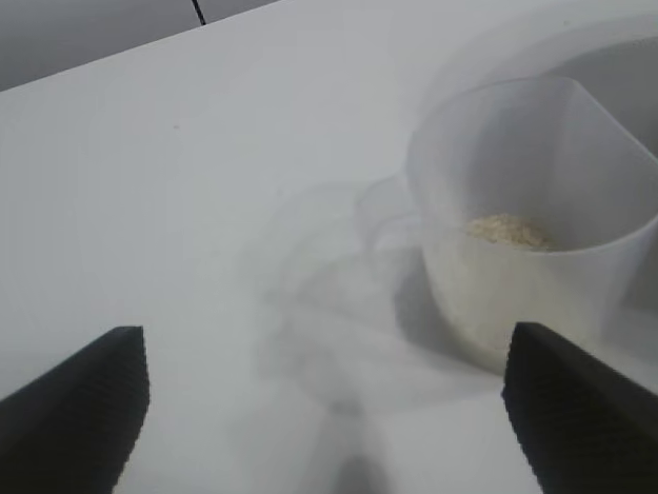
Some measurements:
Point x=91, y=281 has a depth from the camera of 274 mm.
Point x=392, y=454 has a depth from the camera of 190 mm.
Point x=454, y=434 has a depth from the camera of 189 mm.
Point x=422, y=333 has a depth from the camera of 215 mm.
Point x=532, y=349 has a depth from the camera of 113 mm.
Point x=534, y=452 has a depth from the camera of 115 mm.
